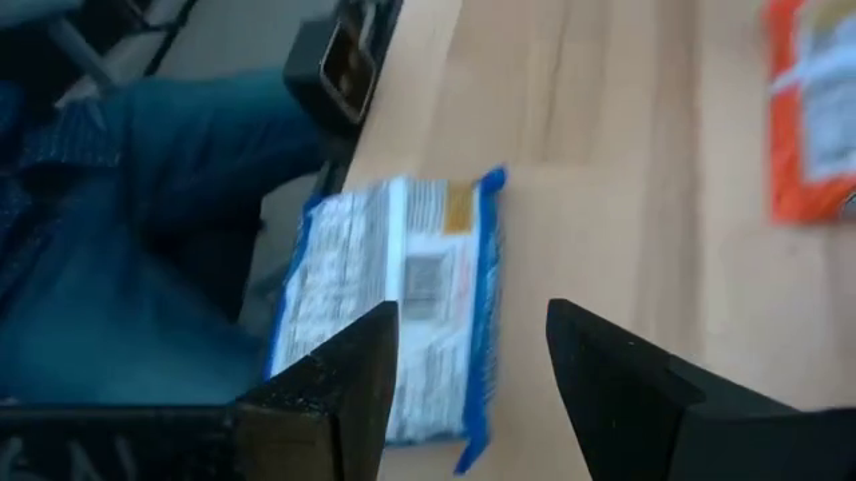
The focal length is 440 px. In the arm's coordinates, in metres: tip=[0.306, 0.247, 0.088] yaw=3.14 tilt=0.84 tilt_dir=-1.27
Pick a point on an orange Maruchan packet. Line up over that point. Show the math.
Orange Maruchan packet: at (812, 24)
Spot straight below the gripper: (523, 372)
Offset right in the picture: about 0.147 m
Offset up in the picture: about 0.147 m
Picture right, in the arm's axes = (cos(yaw), sin(yaw)) = (cos(3.14), sin(3.14)) = (-1.000, 0.002)
Picture up, in the arm's axes = (-sin(yaw), cos(yaw)) = (-0.002, -1.000)
Move = offset right * picture right + offset up * picture up = 0.147 * (-1.000, 0.002) + 0.147 * (-0.002, -1.000) = (-0.147, -0.147) m
New position = tip + move = (0.306, 0.247) + (-0.147, -0.147) = (0.159, 0.100) m
Distance to move = sqrt((-0.147)^2 + (-0.147)^2) = 0.208 m
Lined up before the move (within 0.02 m)? 0.208 >= 0.02, so no
